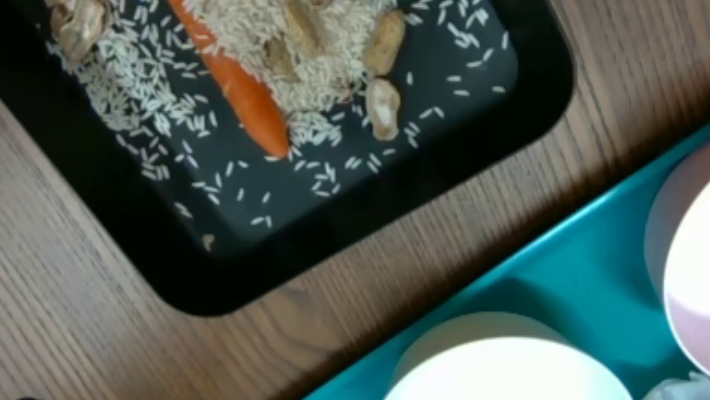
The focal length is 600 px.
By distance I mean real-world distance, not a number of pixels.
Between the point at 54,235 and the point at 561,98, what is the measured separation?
23.4 cm

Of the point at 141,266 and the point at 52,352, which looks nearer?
the point at 141,266

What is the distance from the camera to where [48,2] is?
9.62 inches

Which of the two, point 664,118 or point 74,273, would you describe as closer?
point 664,118

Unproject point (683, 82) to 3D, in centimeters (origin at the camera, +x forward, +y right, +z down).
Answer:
(25.9, 14.0, -5.0)

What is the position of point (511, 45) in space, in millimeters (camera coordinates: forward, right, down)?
(250, 64, -64)

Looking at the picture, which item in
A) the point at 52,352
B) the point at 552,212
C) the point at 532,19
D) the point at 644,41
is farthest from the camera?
the point at 52,352

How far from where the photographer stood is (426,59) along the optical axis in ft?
0.829

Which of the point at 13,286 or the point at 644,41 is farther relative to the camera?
the point at 13,286

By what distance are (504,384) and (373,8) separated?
188 mm

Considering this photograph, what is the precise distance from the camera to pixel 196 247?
0.912ft

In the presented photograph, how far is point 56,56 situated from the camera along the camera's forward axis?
0.250 metres

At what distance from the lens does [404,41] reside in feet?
0.821

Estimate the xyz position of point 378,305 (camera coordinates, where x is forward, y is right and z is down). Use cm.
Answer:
(29.4, 1.2, 5.2)

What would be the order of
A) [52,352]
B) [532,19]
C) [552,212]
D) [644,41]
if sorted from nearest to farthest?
1. [532,19]
2. [644,41]
3. [552,212]
4. [52,352]

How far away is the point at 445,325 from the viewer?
0.916ft

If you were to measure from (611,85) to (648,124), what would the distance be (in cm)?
2.5

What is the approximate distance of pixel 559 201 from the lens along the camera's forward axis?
0.276 metres

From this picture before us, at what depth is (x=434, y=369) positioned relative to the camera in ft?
0.946

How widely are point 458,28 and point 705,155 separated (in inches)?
4.47

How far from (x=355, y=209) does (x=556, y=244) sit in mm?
95

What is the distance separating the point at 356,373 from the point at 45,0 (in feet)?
0.717

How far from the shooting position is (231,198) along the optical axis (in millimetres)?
273
